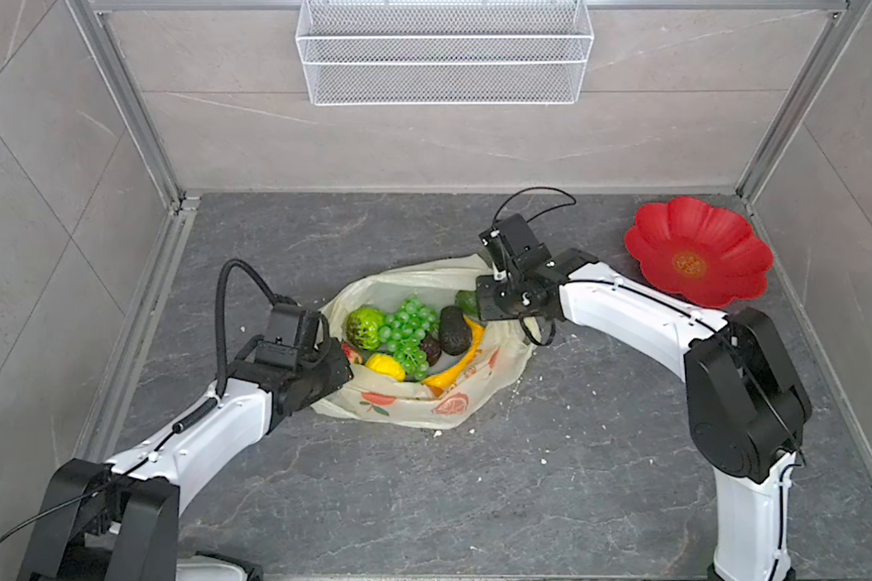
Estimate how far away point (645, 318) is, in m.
0.591
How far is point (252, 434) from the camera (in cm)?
60.8
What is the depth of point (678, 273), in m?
1.108
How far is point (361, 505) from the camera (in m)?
0.847
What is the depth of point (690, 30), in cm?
99.8
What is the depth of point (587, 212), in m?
1.205
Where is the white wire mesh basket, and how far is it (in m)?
(343, 60), 0.955 m
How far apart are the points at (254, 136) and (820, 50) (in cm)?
100.7
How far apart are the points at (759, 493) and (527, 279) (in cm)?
31.6
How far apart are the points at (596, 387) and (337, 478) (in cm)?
42.2
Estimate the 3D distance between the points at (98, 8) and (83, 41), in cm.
6.6
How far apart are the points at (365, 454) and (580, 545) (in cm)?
32.3
